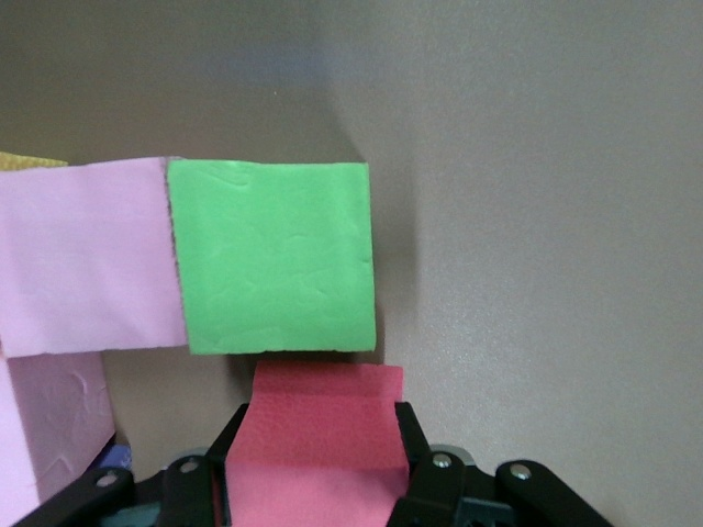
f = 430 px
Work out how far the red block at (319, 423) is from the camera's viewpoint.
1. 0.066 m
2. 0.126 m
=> 2
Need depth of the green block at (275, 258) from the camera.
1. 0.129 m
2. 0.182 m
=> 1
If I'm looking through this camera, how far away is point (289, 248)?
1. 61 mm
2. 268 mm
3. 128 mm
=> 3
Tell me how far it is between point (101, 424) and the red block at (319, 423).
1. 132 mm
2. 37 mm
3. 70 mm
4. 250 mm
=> 1
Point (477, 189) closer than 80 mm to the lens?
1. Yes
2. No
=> 2
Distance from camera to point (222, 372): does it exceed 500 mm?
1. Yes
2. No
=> 2
